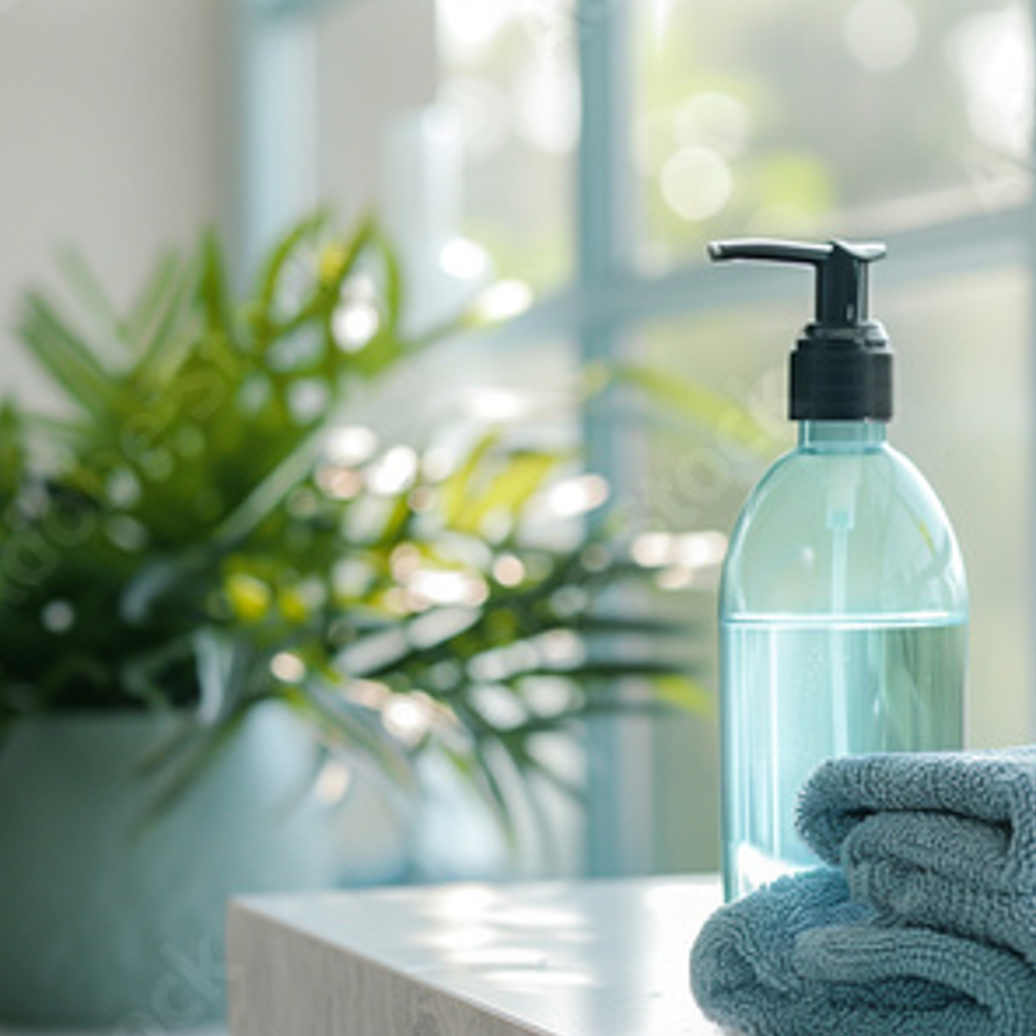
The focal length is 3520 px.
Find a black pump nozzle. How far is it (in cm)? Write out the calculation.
Position in the image: (834, 330)
Endpoints: (796, 243), (866, 418)
Size in the image = √((866 - 796)² + (418 - 243)²) = 188 px
True size ≈ 5.6 cm
Distance from the camera = focal length · true size / size in the image = 3520 · 5.6 / 188 = 104.9 cm
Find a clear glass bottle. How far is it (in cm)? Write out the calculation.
Position in the image: (831, 596)
Endpoints: (796, 869), (873, 246)
Size in the image = √((873 - 796)² + (869 - 246)²) = 628 px
True size ≈ 18.4 cm
Distance from the camera = focal length · true size / size in the image = 3520 · 18.4 / 628 = 103.1 cm
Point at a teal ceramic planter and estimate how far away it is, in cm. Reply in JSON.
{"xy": [124, 866], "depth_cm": 176.5}
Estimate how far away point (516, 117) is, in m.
2.380
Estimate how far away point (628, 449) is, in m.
2.272
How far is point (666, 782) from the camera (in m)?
2.250
